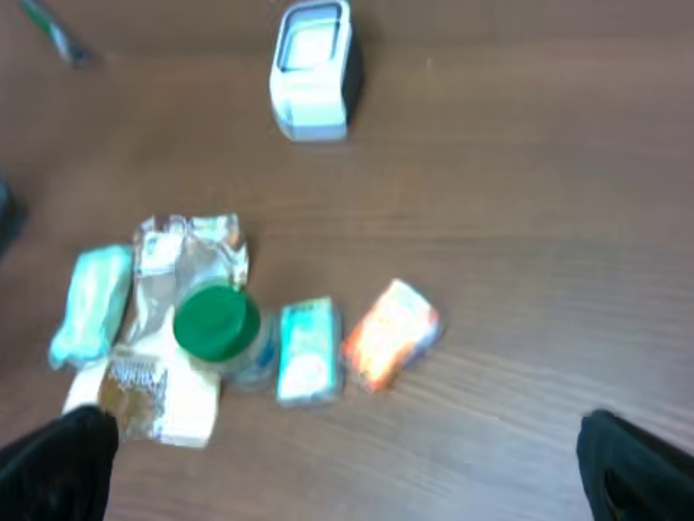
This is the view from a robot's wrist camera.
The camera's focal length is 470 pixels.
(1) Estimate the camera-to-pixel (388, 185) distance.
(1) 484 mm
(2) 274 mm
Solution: (1) 484 mm
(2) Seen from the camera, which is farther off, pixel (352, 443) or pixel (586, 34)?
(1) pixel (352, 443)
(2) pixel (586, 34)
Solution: (2) pixel (586, 34)
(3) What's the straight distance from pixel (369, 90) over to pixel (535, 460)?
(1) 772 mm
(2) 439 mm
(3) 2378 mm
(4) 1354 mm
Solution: (2) 439 mm
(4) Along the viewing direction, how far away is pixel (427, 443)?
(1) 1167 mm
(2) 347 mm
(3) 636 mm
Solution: (2) 347 mm
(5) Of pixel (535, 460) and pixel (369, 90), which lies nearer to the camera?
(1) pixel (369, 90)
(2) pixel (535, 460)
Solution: (2) pixel (535, 460)
